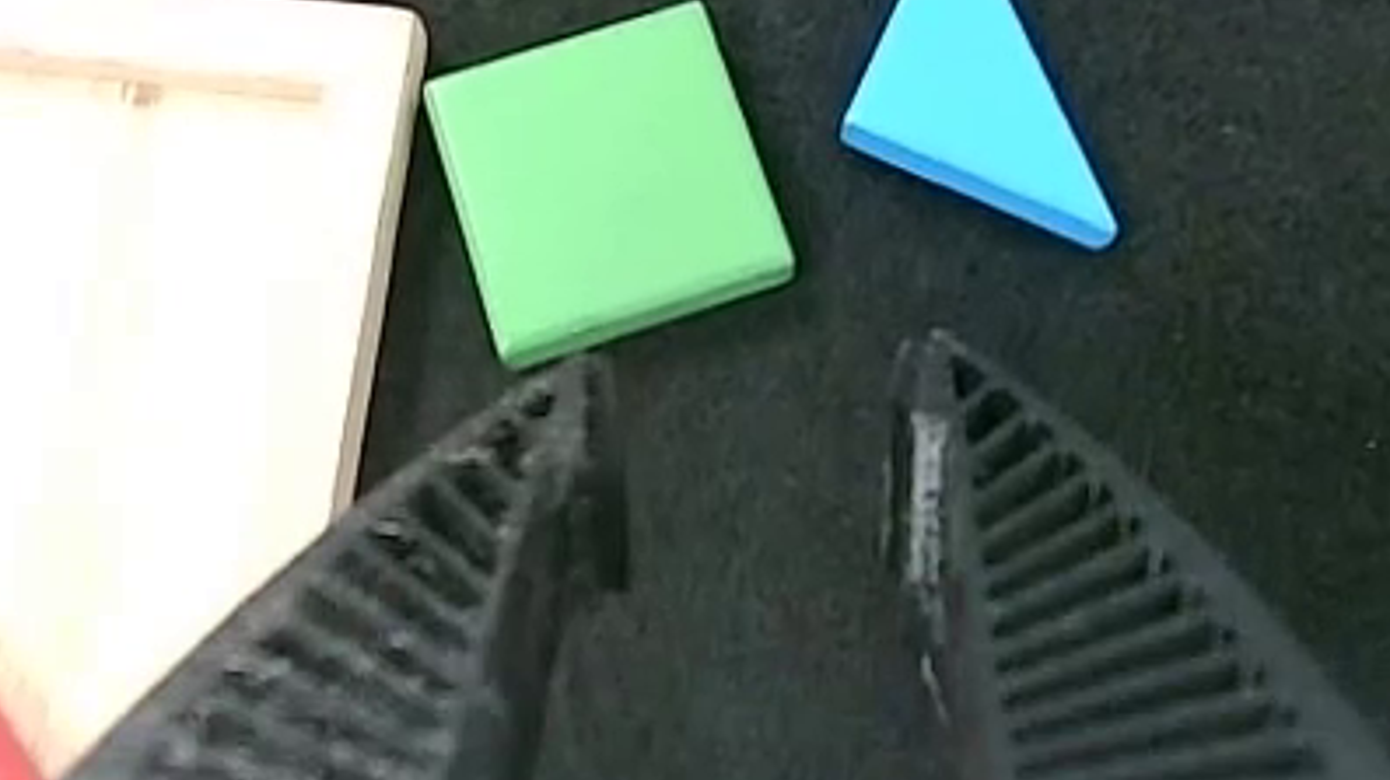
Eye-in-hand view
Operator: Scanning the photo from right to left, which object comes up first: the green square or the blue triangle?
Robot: the blue triangle
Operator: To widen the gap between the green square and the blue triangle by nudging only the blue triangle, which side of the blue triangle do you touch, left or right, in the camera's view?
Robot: left
